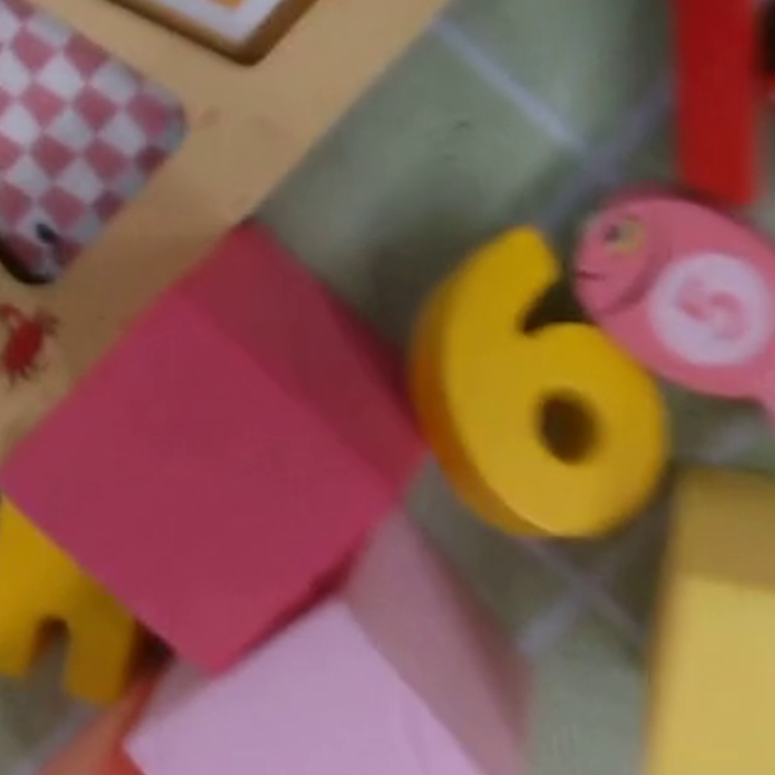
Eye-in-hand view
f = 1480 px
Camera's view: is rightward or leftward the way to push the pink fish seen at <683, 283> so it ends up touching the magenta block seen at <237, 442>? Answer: leftward
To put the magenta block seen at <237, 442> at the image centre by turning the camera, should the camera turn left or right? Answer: left
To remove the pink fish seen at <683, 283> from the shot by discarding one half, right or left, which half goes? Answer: right
